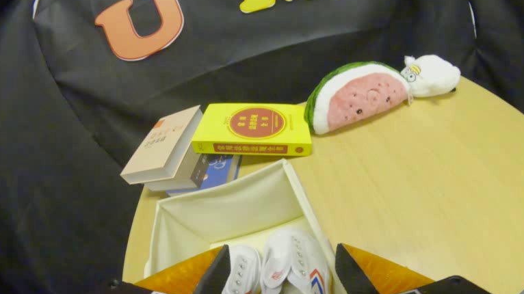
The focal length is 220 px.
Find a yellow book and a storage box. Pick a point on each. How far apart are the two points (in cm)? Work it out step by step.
Yellow book: pixel (242, 128), depth ≈ 49.6 cm
Storage box: pixel (230, 214), depth ≈ 29.6 cm
Gap in the image plane ≈ 16.4 cm
Depth gap = 49.6 - 29.6 = 20.0 cm
Straight-line distance = √(gap in the image plane² + depth gap²) = √(16.4² + 20.0²) = 25.9 cm
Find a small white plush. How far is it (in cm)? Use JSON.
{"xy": [431, 74], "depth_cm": 49.0}
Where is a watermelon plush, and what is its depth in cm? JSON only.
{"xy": [360, 91], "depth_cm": 48.2}
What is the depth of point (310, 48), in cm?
67.6
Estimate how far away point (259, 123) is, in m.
0.515
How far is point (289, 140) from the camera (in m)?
0.477
